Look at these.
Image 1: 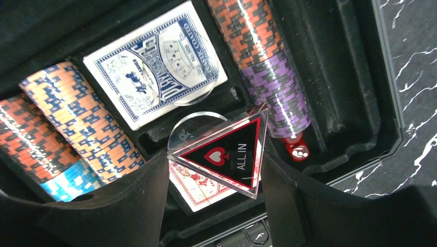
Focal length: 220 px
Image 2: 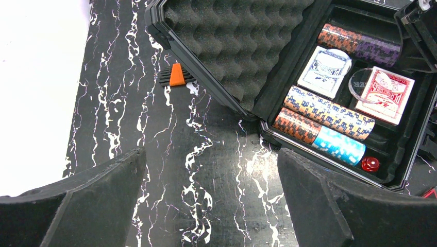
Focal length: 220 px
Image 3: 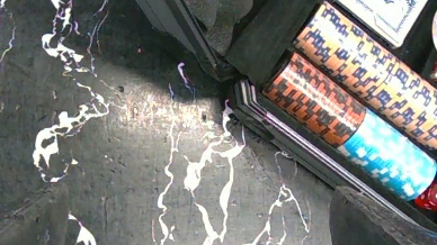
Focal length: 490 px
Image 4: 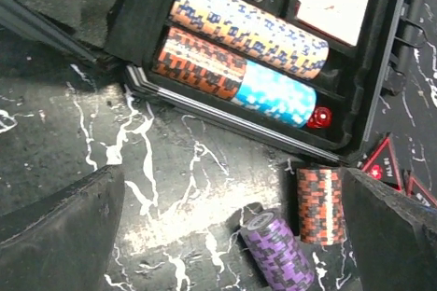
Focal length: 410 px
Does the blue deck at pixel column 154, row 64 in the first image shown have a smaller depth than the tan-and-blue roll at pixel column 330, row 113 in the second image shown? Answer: Yes.
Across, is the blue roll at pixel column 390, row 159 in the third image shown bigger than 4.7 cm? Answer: No.
